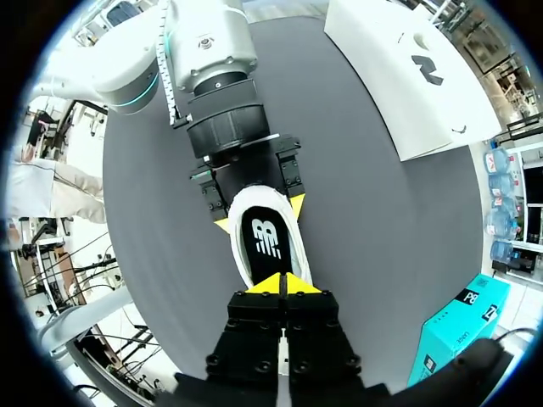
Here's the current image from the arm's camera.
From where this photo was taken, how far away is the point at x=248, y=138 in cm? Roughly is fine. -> 12 centimeters
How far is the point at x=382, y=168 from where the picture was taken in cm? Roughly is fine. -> 27 centimeters
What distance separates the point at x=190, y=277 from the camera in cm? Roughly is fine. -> 28 centimeters
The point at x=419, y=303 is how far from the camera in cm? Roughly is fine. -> 27 centimeters
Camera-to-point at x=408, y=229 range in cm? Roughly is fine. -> 27 centimeters
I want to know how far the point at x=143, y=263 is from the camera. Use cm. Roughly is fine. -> 28 centimeters
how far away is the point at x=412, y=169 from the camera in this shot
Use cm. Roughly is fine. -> 27 centimeters
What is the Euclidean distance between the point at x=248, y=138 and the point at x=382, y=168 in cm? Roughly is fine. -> 25 centimeters
